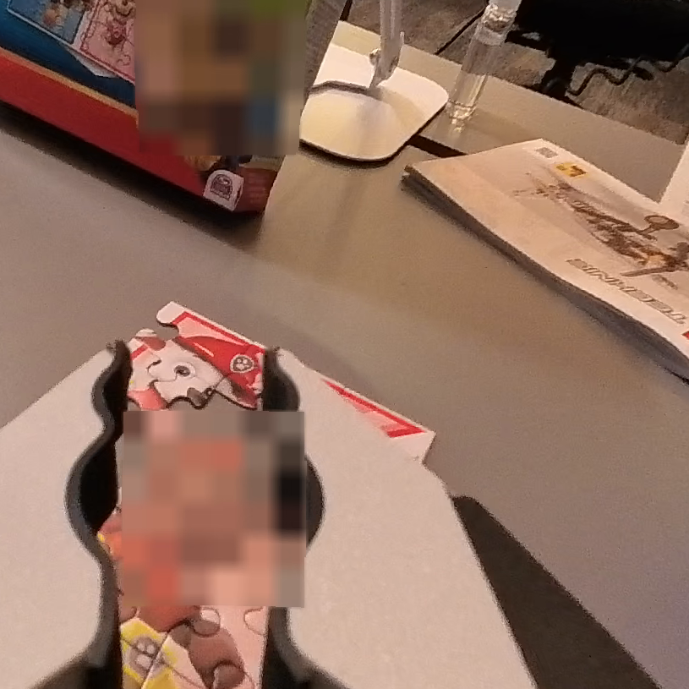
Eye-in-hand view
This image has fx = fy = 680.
The z-distance from the camera to point (109, 303) is 0.268m.
Measured from the camera, point (598, 79) sits behind point (627, 441) by 2.768m.
Looking at point (578, 552) and point (487, 592), the camera sits closer to point (487, 592).
The estimated depth of point (466, 478) from the camera is 0.254m.
The scene depth at point (566, 544) is 0.244m.
